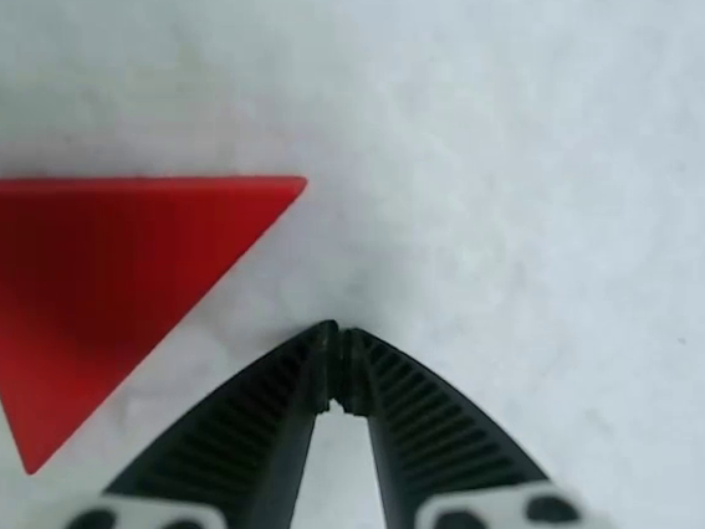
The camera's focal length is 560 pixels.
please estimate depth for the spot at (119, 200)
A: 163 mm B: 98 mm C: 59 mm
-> B
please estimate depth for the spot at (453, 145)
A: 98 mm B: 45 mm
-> A
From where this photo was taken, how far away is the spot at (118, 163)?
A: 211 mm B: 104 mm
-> B
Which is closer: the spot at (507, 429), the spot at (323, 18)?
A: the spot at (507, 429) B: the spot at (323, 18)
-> B
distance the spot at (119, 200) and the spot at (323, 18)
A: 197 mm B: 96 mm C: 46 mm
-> C
